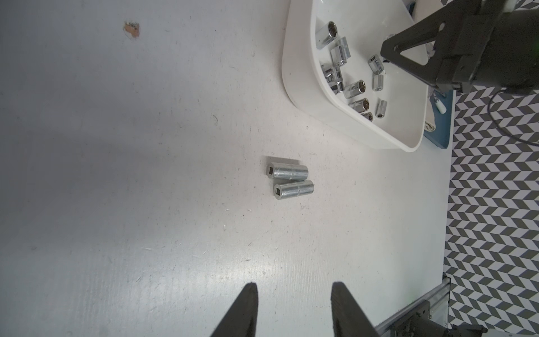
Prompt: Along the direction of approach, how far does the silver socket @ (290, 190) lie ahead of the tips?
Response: 122 mm more.

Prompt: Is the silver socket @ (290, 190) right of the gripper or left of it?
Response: Confirmed: right.

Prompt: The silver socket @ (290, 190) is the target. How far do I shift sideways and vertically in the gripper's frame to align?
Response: Shift 11 mm right and 21 mm down.

